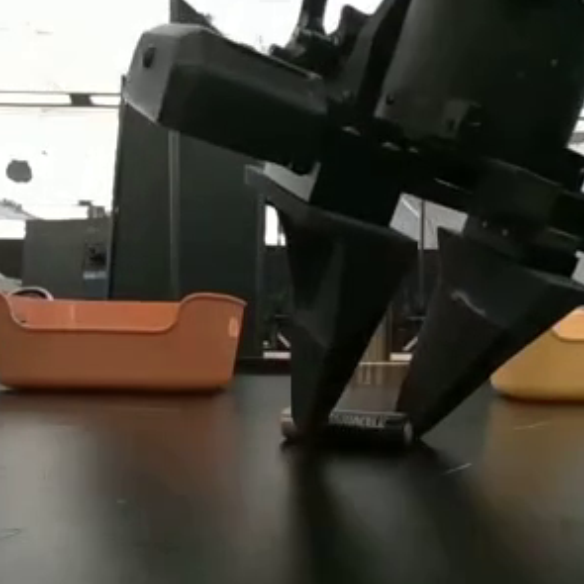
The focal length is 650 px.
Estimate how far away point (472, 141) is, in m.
0.160
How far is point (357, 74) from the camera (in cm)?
19.5
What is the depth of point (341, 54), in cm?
20.6
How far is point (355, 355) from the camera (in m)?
0.179
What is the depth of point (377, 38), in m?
0.192
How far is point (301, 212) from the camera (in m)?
0.152
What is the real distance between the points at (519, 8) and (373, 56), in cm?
4.9
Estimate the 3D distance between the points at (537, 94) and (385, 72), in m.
0.052
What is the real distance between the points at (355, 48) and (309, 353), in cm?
9.4
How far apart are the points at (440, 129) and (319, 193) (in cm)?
3.7
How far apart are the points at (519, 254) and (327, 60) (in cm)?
8.8
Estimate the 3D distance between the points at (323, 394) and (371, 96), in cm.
9.0
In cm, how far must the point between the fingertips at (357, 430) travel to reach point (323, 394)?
3.3
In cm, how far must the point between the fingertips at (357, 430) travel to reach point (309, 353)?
4.1
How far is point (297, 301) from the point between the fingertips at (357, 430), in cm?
5.1
